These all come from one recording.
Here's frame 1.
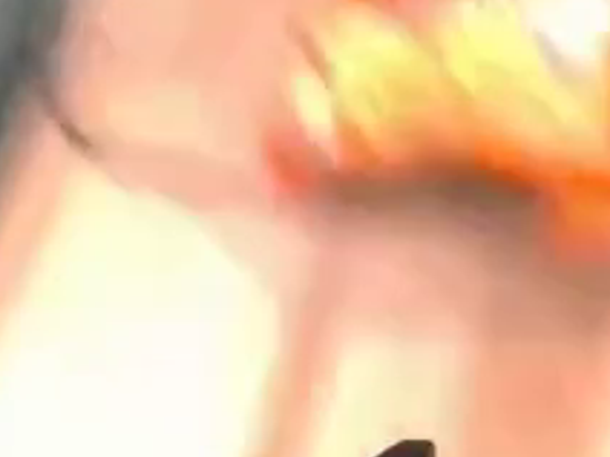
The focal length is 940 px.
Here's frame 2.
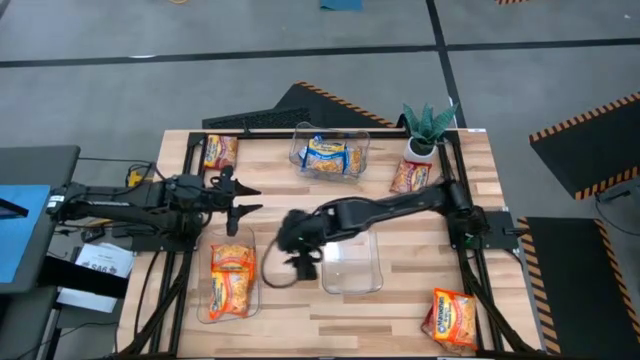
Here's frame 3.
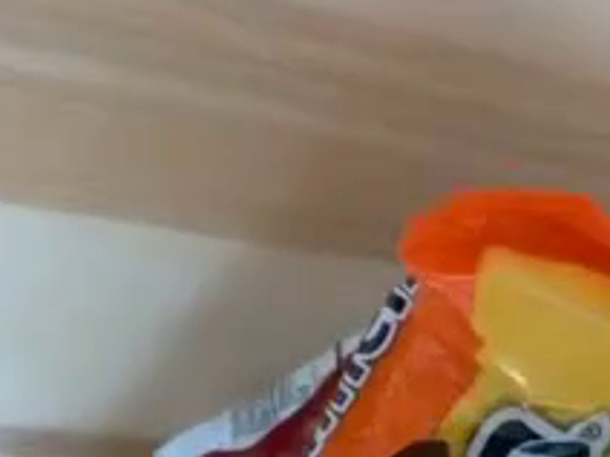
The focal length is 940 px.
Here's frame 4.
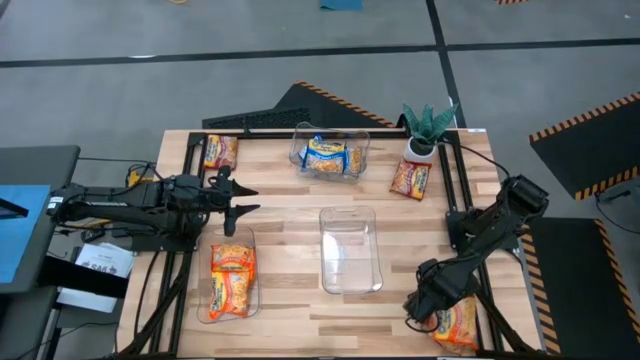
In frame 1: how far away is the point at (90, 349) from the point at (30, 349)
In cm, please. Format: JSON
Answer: {"value_cm": 2.1}
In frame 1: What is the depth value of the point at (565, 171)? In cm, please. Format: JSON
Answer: {"value_cm": 25.6}
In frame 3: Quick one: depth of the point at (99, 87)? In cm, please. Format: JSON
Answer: {"value_cm": 13.3}
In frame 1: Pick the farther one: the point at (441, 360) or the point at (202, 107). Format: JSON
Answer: {"value": "point at (202, 107)"}
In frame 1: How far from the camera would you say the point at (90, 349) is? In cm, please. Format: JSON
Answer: {"value_cm": 32.2}
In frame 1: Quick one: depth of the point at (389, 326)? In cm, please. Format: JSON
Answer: {"value_cm": 29.1}
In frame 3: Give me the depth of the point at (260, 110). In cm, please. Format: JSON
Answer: {"value_cm": 13.5}
